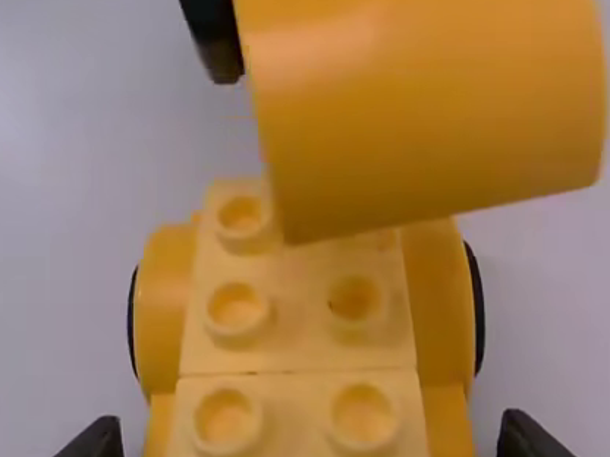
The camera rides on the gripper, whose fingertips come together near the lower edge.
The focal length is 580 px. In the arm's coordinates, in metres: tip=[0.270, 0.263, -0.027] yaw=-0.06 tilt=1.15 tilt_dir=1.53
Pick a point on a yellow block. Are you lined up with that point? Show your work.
Yellow block: at (417, 16)
Where the gripper would land if lowered straight down: (314, 450)
Gap right in the image: about 0.013 m
Gap up in the image: about 0.015 m
Image right, in the arm's axes = (cos(yaw), sin(yaw)) = (cos(-0.06), sin(-0.06)) = (0.998, -0.060)
Image up, in the arm's axes = (-sin(yaw), cos(yaw)) = (0.060, 0.998)
Move = gap right * image right + gap up * image up = 0.013 * (0.998, -0.060) + 0.015 * (0.060, 0.998) = (0.014, 0.014) m
Target = tip + move = (0.270, 0.263) + (0.014, 0.014) = (0.284, 0.277) m
Length of the move = sqrt(0.014^2 + 0.014^2) = 0.01980 m
Lined up (within 0.02 m)? 0.01980 < 0.02, so yes
